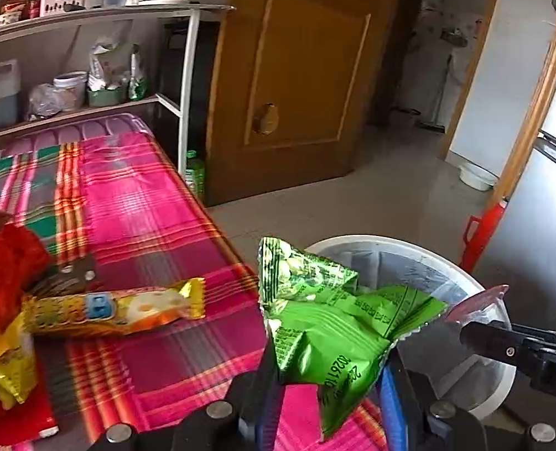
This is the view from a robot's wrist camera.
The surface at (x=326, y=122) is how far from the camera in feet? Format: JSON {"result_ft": 4.7}
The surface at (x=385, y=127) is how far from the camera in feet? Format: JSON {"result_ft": 9.2}
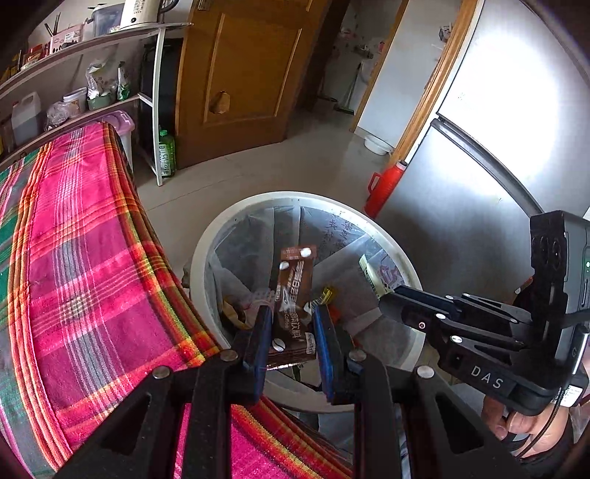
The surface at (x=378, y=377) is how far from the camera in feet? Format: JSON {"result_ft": 0.2}
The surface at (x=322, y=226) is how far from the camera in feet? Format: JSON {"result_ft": 1.0}
